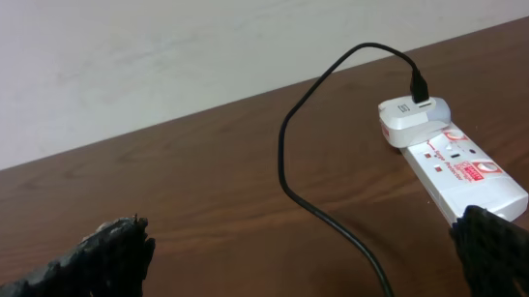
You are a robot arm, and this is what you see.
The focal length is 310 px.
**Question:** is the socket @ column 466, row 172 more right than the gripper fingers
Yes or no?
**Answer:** yes

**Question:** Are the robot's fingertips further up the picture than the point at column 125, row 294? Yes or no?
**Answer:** Yes.

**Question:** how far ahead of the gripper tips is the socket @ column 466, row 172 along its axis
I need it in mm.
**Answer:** 160mm ahead.

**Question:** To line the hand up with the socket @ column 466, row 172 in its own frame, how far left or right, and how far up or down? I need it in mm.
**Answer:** It's 150mm right and 77mm down in the gripper's frame.

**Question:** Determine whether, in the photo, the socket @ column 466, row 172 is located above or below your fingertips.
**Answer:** In the photo, the socket @ column 466, row 172 is above the fingertips.

